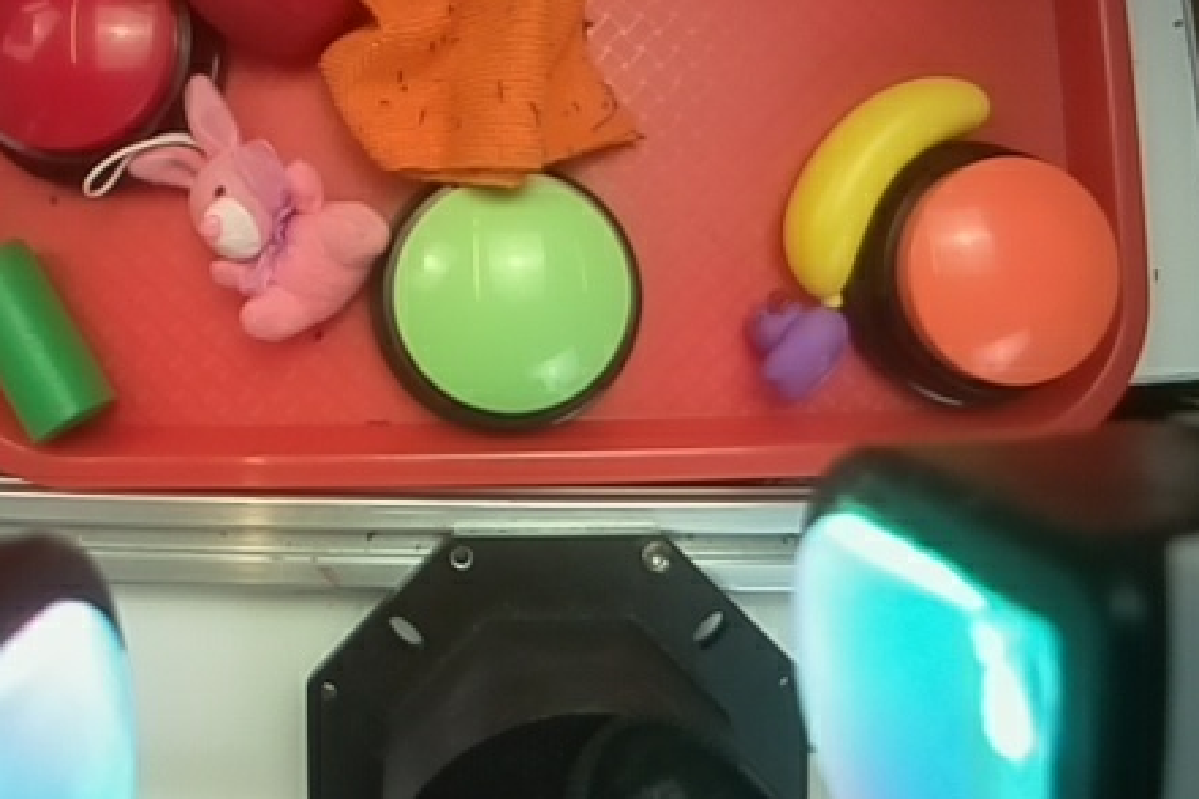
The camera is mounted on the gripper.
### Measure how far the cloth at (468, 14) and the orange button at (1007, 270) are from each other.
17.5 cm.

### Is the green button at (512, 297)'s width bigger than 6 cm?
Yes.

